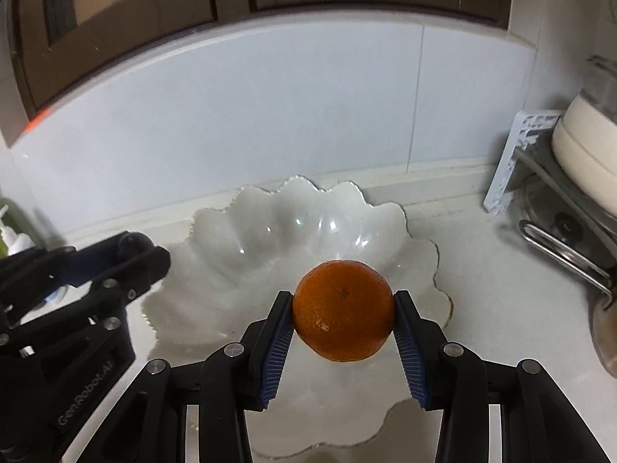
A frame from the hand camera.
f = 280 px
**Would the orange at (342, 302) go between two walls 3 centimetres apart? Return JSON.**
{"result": false}

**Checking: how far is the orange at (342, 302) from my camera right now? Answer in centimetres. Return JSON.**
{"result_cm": 10.1}

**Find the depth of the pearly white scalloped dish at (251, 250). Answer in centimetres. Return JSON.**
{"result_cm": 31.6}

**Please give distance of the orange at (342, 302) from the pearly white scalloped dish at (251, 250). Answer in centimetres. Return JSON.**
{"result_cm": 24.1}

